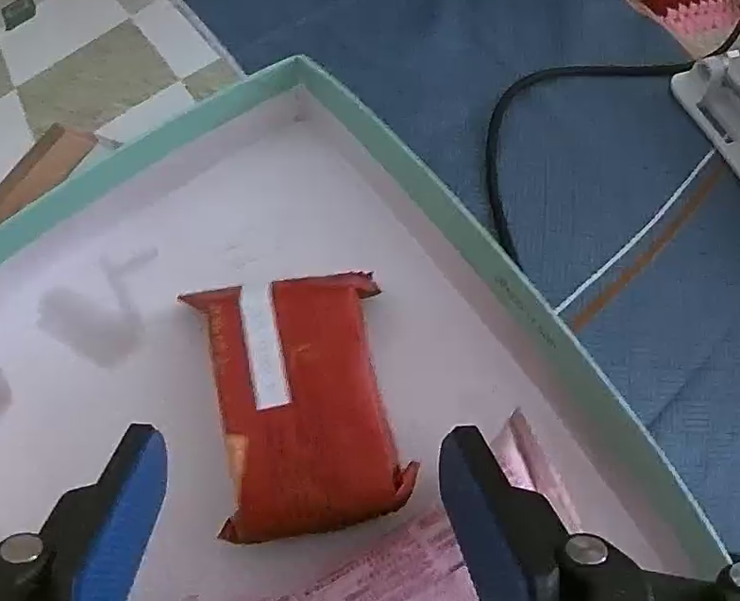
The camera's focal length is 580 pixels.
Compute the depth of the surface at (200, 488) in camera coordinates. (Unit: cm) 15.8 cm
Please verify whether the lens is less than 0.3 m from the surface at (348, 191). yes
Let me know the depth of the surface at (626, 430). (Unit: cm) 14.1 cm
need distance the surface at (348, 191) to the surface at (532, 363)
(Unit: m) 0.084 m
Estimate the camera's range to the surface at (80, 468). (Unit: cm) 15.9 cm
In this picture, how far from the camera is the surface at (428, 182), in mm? 167 mm
